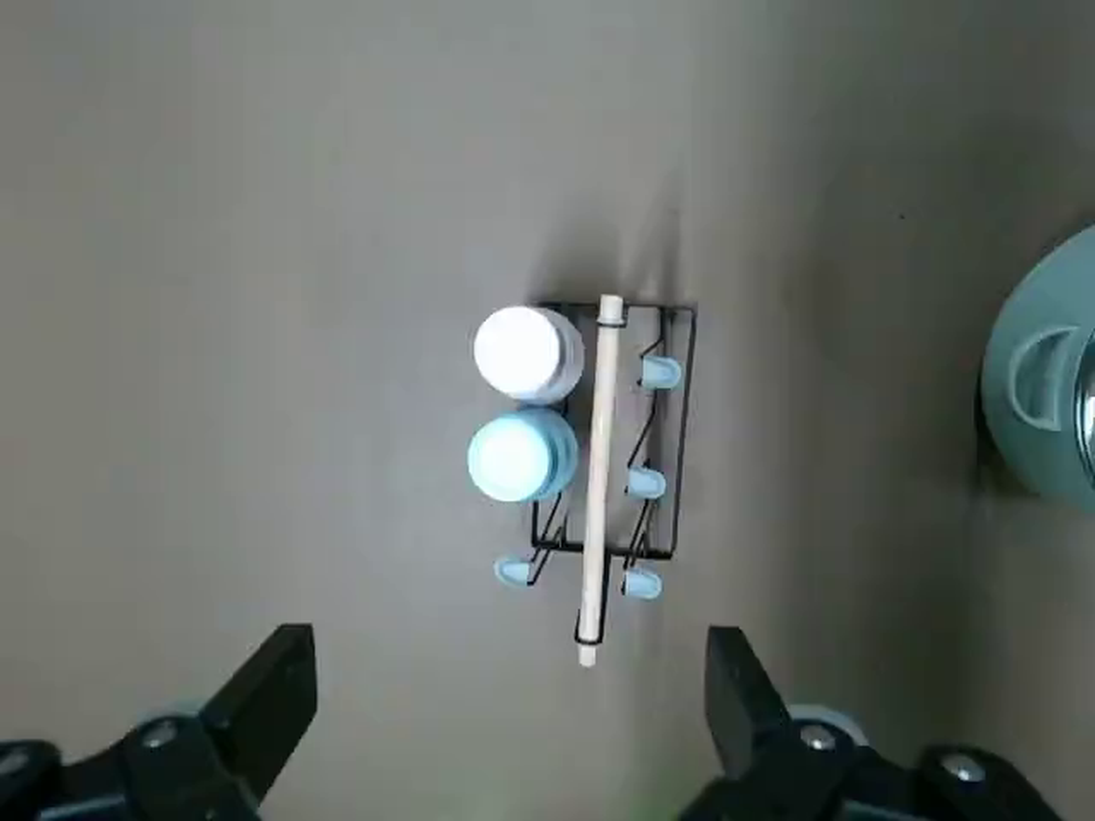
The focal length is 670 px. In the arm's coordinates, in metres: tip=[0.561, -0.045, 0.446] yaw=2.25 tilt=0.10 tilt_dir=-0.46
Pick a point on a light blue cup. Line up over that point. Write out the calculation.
Light blue cup: pixel (522, 454)
Where the gripper would land: (593, 393)
Offset right in the picture ~ -0.039 m
Offset up in the picture ~ -0.018 m
Picture right, in the arm's axes = (cos(yaw), sin(yaw)) = (cos(2.25), sin(2.25)) = (-0.628, 0.778)
Picture up, in the arm's axes = (-sin(yaw), cos(yaw)) = (-0.778, -0.628)
Move = offset right * picture right + offset up * picture up = -0.039 * (-0.628, 0.778) + (-0.018) * (-0.778, -0.628) = (0.038, -0.019) m
Target = tip + move = (0.561, -0.045) + (0.038, -0.019) = (0.599, -0.064) m
Length of the move = sqrt(0.038**2 + (-0.019)**2) = 0.042 m
Lined up before the move (within 0.02 m)? 0.042 >= 0.02, so no
